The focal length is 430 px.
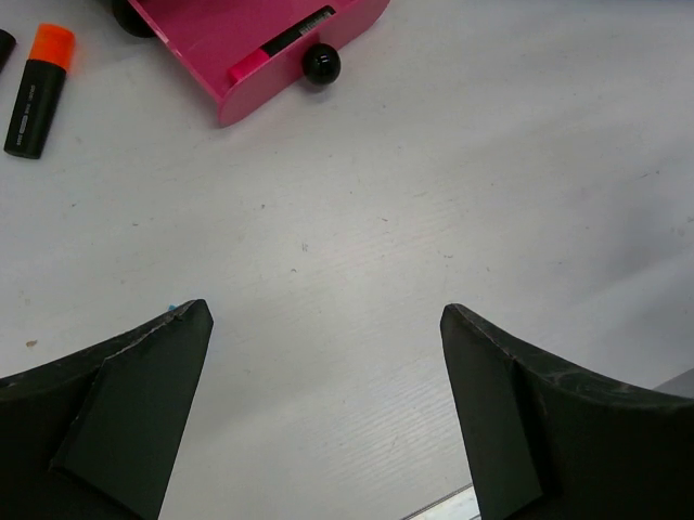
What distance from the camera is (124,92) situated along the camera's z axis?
0.334 metres

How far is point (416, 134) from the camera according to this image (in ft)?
1.155

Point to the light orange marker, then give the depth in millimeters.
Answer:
[38, 91], 311 millimeters

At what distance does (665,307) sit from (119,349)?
399 millimetres

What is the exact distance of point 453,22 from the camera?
379 millimetres

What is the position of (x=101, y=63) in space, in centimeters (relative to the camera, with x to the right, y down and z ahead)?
(-19.0, -16.1, 33.7)

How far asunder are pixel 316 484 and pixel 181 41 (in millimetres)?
351

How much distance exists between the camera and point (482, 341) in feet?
0.354

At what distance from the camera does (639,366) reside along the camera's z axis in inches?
12.95

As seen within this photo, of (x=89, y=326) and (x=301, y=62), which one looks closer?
(x=89, y=326)

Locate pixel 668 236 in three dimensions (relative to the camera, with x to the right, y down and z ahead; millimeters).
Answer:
(278, -23, 355)

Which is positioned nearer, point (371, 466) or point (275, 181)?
point (371, 466)

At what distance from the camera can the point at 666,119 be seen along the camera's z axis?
380mm

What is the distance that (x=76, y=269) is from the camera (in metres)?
0.302

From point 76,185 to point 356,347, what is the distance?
240 mm

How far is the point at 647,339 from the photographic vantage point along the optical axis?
1.097 ft

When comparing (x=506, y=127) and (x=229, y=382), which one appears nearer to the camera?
(x=229, y=382)

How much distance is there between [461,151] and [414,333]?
15.6 cm
